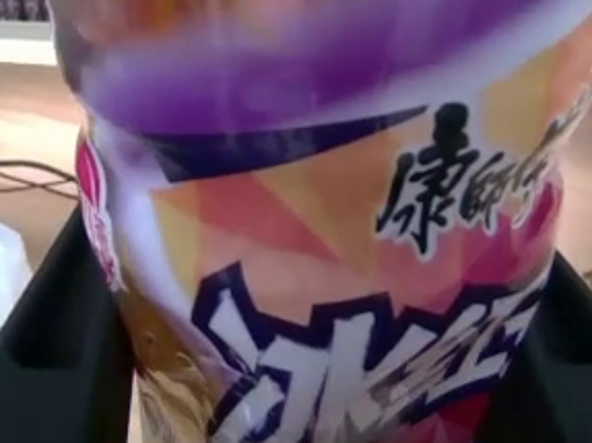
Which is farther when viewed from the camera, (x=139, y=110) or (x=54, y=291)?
(x=54, y=291)

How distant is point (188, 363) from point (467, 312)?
1.26 inches

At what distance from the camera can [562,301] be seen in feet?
0.310

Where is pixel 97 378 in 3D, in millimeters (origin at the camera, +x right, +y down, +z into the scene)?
(-24, 19, 80)

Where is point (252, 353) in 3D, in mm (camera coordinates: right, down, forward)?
(-5, 14, 74)

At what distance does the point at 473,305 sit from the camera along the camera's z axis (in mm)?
75

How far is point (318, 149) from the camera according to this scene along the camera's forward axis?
62mm

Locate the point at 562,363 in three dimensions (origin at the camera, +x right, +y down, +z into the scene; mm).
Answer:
(32, 17, 86)

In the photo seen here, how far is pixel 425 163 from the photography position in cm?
6.4

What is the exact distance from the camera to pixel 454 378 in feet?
0.265

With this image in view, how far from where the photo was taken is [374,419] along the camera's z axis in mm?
80

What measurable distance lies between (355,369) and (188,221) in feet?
0.081

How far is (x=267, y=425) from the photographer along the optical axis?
80 millimetres

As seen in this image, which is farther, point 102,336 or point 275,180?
point 102,336

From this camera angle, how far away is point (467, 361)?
0.262 ft

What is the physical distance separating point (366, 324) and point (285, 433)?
0.018 metres

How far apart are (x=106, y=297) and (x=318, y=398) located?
0.106 ft

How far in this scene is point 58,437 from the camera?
7.1 cm

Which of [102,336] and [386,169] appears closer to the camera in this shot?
[386,169]

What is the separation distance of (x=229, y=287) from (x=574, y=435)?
3.9 centimetres
